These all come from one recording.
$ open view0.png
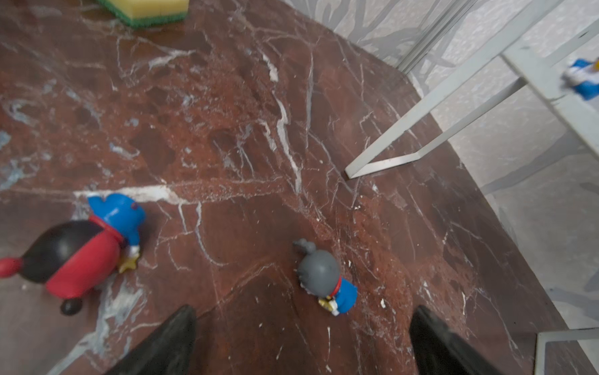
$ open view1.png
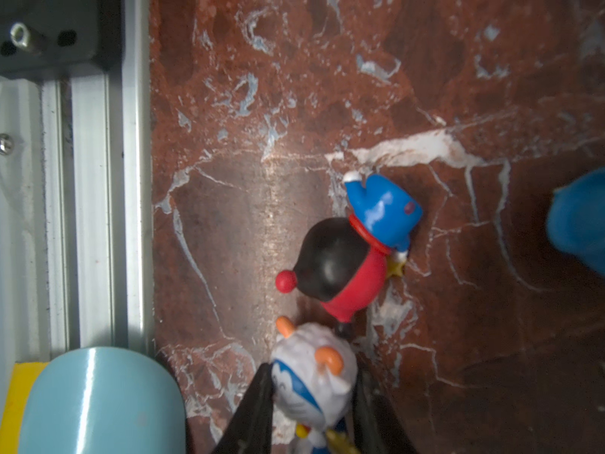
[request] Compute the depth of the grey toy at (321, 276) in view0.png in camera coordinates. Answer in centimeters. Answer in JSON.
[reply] {"value_cm": 14.9}
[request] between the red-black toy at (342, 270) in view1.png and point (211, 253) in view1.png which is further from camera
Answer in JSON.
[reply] {"value": "point (211, 253) in view1.png"}
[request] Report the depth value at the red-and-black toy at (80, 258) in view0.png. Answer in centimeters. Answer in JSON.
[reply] {"value_cm": 9.2}
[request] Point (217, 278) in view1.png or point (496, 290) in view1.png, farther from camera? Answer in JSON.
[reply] {"value": "point (217, 278) in view1.png"}
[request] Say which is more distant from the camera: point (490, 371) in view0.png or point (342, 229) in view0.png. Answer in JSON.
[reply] {"value": "point (342, 229) in view0.png"}
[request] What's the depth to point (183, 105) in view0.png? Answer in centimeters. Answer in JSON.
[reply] {"value_cm": 18.8}
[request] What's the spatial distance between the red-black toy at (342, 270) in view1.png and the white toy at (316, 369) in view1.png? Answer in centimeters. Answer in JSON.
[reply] {"value_cm": 2.9}
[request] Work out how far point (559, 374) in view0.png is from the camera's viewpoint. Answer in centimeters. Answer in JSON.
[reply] {"value_cm": 29.1}
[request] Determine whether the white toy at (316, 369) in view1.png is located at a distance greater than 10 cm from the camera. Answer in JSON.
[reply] {"value": false}
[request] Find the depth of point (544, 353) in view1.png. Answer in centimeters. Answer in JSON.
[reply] {"value_cm": 8.5}
